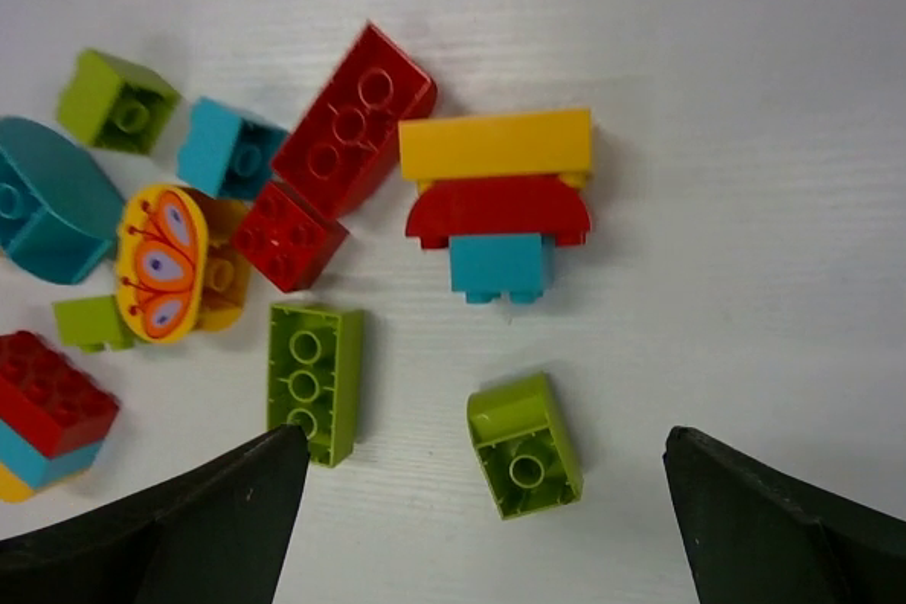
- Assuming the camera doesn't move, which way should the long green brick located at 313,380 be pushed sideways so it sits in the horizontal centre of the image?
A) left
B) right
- B)
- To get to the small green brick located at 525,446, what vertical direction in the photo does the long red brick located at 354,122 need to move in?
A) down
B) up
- A)
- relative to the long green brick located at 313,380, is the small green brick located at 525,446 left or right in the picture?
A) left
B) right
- B)
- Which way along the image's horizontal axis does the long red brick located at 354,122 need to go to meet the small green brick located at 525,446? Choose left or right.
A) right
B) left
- A)
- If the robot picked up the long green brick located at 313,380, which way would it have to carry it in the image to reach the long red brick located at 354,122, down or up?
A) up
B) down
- A)
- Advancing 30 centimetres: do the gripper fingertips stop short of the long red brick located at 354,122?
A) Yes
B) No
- B)
